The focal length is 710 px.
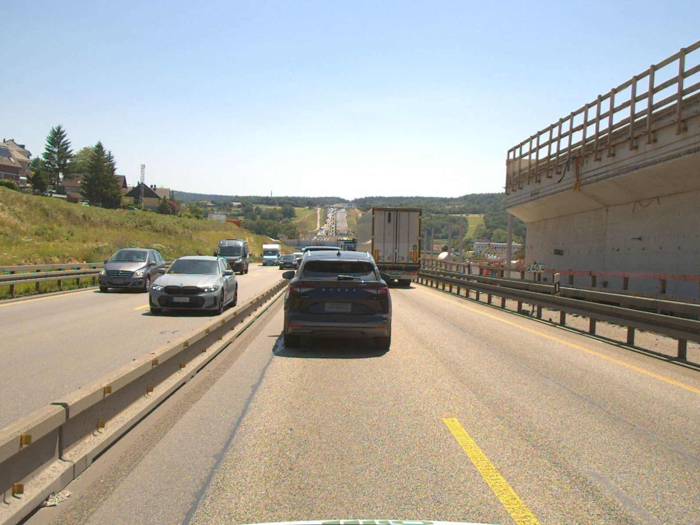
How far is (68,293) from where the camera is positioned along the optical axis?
80.5 feet

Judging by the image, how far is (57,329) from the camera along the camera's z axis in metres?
14.1

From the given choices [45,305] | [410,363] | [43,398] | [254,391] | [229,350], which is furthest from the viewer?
[45,305]

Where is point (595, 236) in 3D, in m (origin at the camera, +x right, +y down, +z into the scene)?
(9.04, -0.91, 26.12)

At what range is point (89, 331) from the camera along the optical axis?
1399cm

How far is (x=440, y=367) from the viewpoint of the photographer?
10.1 meters

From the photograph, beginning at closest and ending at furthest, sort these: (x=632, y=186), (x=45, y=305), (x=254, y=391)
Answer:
(x=254, y=391), (x=45, y=305), (x=632, y=186)

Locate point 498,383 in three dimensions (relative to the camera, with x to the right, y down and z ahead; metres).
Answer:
(1.89, 1.45, 8.97)

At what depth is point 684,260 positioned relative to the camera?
1956 centimetres

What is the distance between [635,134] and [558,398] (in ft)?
47.1

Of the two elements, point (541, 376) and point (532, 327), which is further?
point (532, 327)

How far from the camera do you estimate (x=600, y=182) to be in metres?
22.9

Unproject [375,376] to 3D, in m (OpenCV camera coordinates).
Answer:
(0.34, 1.42, 9.30)

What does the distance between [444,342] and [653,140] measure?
9661mm

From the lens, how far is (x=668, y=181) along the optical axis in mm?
19580

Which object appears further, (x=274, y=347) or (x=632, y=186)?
(x=632, y=186)

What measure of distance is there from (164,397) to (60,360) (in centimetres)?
367

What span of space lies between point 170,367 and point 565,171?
19812 mm

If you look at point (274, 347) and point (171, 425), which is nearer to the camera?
point (171, 425)

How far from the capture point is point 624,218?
2361 cm

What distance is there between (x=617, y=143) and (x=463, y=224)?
1334 inches

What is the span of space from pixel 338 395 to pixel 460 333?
731cm

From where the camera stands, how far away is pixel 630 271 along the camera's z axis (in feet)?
75.5
